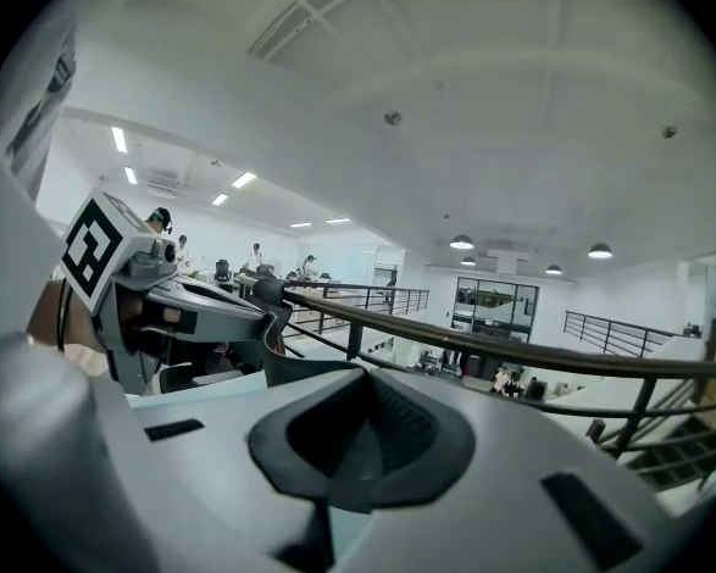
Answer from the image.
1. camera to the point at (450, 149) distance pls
Approximately 7.1 ft.
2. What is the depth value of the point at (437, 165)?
It's roughly 8.4 ft from the lens.
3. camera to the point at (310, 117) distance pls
That's 5.6 ft.
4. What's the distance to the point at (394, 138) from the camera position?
7.4 ft or so.
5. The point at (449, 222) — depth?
Looks like 13.8 ft.
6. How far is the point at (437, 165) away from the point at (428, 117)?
Just about 3.0 ft.
